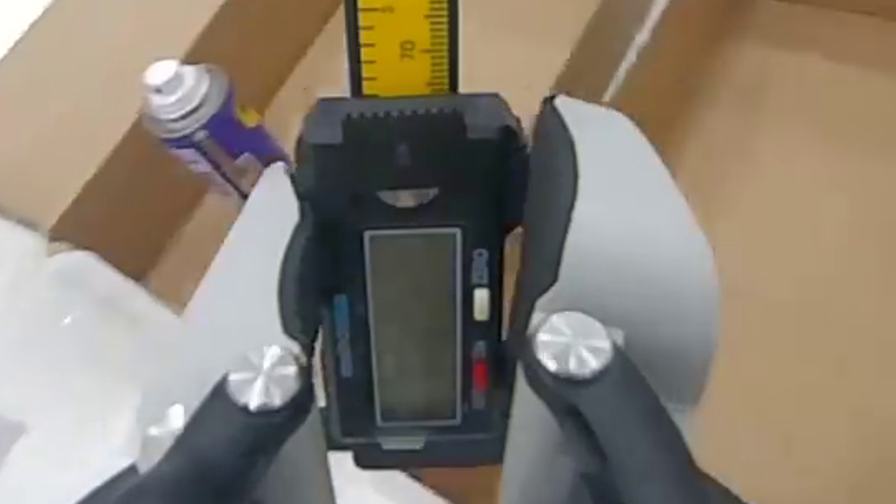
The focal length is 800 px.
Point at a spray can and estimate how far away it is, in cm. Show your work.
Location: (191, 108)
Edge pixels: (170, 152), (234, 102)
Size in pixels = √((234 − 170)² + (152 − 102)²) = 81 px
True size ≈ 3.9 cm
Depth = focal length × true size ÷ size in pixels = 800 × 3.9 ÷ 81 = 38.5 cm
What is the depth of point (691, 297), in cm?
9.4
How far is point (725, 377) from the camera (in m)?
0.325
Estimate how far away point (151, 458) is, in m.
0.080
